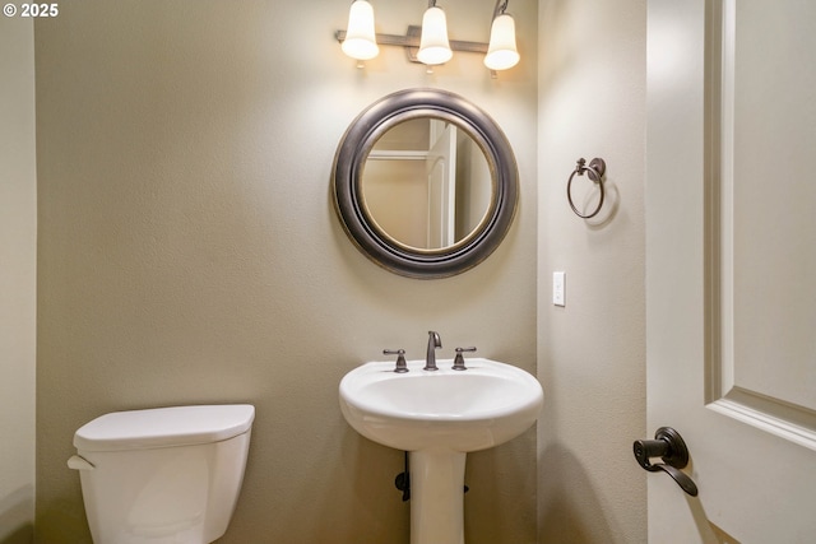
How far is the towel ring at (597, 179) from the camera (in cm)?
104.2
